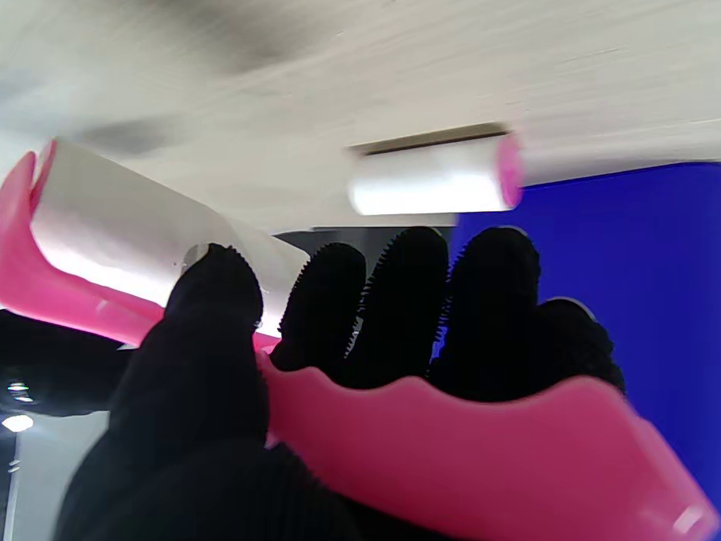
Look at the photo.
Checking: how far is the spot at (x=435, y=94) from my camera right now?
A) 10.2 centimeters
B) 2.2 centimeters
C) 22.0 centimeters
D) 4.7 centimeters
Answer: C)
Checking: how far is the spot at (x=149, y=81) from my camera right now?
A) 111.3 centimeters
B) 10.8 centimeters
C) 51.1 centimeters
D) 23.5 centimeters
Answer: D)
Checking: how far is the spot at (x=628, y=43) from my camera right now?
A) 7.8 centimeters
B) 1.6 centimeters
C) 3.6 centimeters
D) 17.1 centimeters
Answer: D)
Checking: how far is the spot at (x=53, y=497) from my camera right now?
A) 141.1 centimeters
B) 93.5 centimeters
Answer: B)
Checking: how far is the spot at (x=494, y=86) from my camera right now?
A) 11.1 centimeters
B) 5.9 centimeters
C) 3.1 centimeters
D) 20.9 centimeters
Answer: D)
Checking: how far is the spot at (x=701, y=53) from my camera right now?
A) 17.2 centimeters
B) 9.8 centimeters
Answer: A)
